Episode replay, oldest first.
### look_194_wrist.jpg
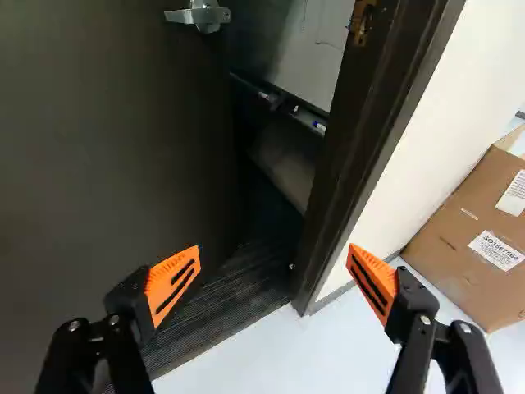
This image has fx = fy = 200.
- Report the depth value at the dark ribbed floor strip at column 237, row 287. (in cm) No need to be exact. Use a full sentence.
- From where the picture was taken, the dark ribbed floor strip at column 237, row 287 is about 100 cm away.
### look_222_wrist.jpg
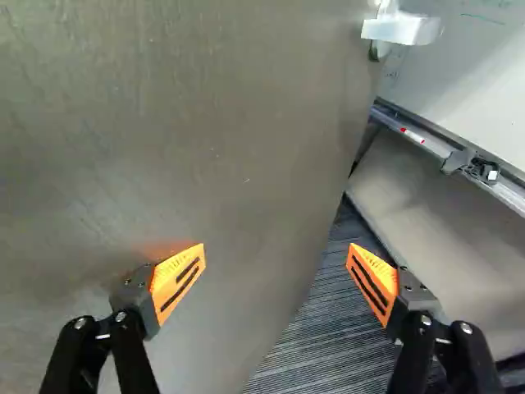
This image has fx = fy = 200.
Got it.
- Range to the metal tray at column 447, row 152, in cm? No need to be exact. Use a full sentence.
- From the lens, the metal tray at column 447, row 152 is about 66 cm away.
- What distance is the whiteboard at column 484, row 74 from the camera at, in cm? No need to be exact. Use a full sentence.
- The whiteboard at column 484, row 74 is at a depth of 55 cm.
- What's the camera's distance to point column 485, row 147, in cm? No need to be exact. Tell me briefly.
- The depth of point column 485, row 147 is 58 cm.
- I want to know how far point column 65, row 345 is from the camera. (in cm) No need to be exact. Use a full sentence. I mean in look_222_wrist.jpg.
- The image puts point column 65, row 345 at a depth of 9 cm.
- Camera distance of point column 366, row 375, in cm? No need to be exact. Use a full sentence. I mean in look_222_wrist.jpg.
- Looking through the camera, point column 366, row 375 is about 75 cm away.
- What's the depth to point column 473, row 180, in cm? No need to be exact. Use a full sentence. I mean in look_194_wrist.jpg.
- Relative to the camera, point column 473, row 180 sits at a depth of 76 cm.
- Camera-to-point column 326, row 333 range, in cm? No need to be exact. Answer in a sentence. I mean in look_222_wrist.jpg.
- The camera's distance to point column 326, row 333 comes out to 86 cm.
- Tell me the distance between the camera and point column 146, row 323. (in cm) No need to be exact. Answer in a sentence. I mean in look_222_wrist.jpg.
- The camera's distance to point column 146, row 323 comes out to 11 cm.
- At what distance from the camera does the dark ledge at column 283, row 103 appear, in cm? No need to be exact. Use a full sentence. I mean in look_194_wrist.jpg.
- In camera coordinates, the dark ledge at column 283, row 103 has a depth of 94 cm.
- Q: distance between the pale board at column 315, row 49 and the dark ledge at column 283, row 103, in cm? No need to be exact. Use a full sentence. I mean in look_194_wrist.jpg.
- A string stretched from the pale board at column 315, row 49 to the dark ledge at column 283, row 103 would measure 25 cm.
